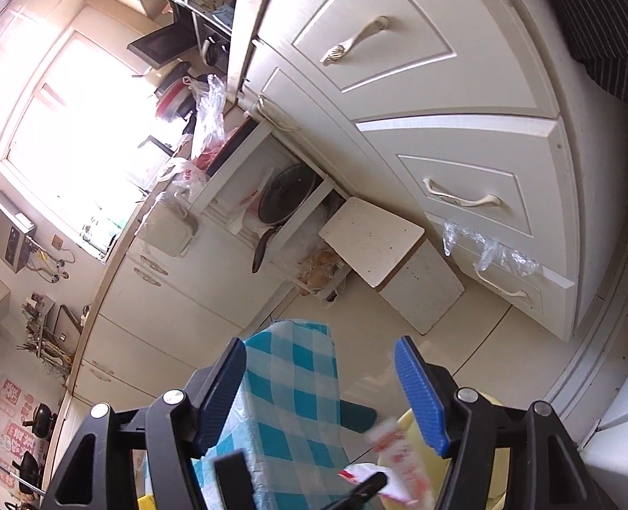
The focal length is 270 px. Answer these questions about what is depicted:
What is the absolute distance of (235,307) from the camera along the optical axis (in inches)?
47.08

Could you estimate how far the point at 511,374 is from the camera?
43.7 centimetres

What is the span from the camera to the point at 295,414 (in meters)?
0.431

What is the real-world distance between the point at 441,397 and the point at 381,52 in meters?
0.269

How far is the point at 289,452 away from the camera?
0.318 m

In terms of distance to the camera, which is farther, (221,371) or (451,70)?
(451,70)

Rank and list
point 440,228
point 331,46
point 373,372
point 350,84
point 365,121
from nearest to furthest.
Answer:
point 331,46 → point 350,84 → point 365,121 → point 440,228 → point 373,372

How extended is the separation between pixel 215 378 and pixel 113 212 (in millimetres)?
1801

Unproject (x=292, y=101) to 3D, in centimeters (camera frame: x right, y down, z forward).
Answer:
(-4.6, -32.1, 50.6)

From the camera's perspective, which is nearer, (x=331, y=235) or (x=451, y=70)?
(x=451, y=70)

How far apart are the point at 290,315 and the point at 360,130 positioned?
916mm

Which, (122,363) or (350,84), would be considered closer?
(350,84)

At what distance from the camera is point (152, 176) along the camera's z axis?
138.9 cm

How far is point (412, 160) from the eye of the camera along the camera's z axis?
1.175ft

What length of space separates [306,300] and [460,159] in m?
0.966

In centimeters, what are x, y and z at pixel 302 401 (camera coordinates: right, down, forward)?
(-2.4, 27.8, 46.8)

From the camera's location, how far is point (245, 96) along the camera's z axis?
2.289 ft

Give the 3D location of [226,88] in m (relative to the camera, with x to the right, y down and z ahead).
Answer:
(-0.283, -0.544, 0.733)

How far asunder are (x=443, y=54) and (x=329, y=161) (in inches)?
23.81

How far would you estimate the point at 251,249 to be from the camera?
44.29 inches

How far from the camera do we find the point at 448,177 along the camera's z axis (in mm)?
315

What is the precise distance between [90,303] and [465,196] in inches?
80.37

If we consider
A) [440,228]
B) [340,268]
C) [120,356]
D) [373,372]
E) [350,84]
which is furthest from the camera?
[120,356]
